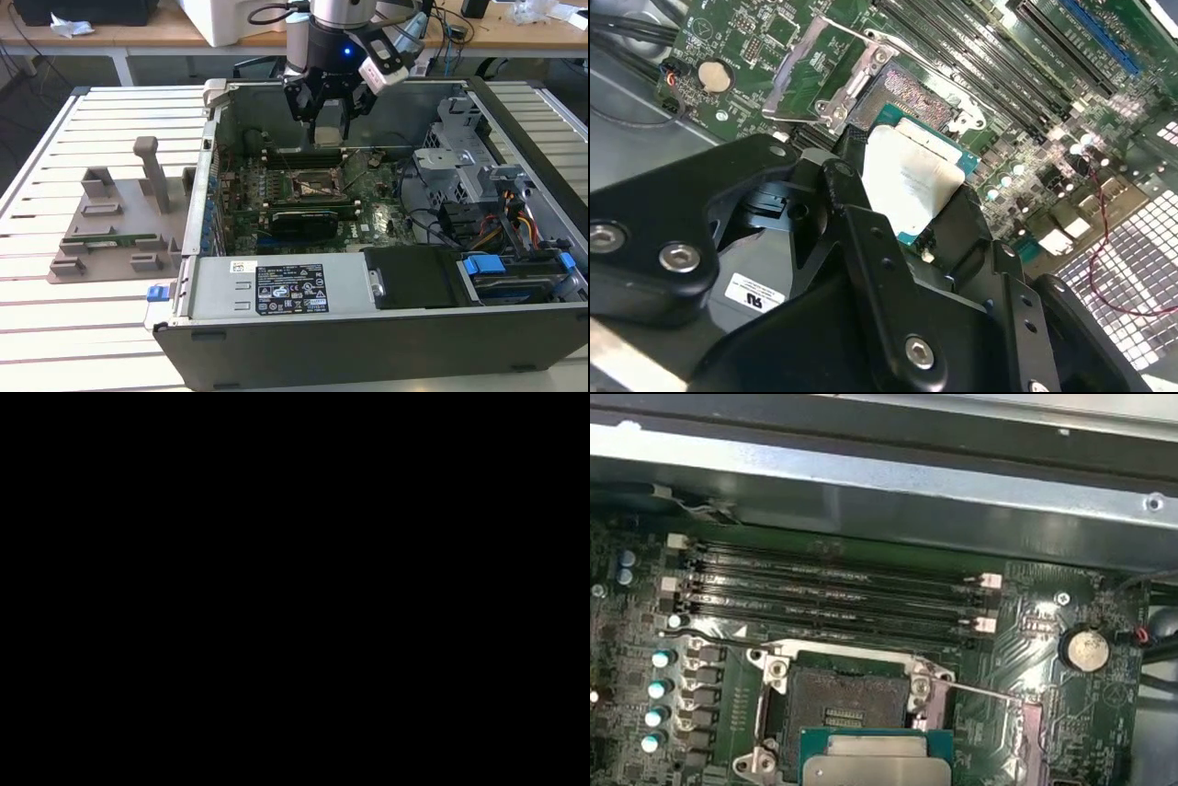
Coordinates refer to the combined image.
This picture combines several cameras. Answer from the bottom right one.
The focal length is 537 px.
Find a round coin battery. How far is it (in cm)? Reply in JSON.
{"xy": [1084, 649], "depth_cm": 25.9}
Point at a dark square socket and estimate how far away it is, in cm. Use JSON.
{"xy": [842, 707], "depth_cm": 26.3}
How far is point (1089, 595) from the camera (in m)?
0.265
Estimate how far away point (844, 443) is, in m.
0.117
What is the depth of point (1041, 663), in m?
0.265
